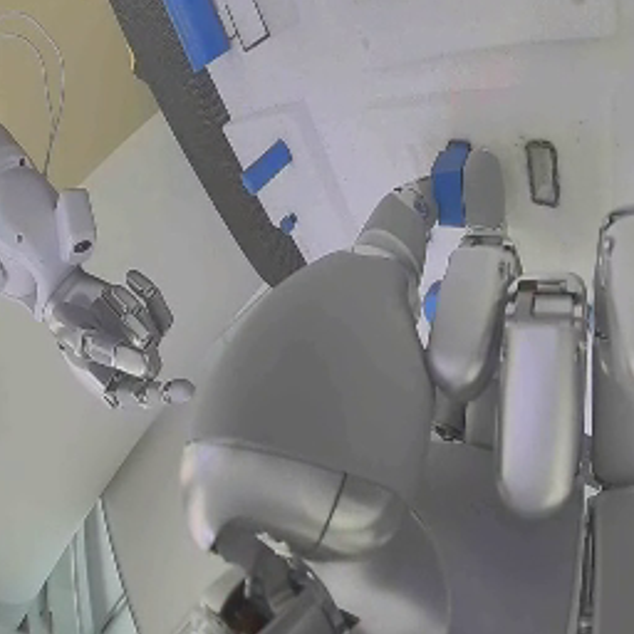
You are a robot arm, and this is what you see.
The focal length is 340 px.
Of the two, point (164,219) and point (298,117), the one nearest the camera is point (298,117).
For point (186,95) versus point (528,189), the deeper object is point (186,95).
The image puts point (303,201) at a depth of 26.5 cm.
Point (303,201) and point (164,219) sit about 129.1 cm from each other.
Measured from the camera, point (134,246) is 131.8 cm away.
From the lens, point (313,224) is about 28.2 cm away.
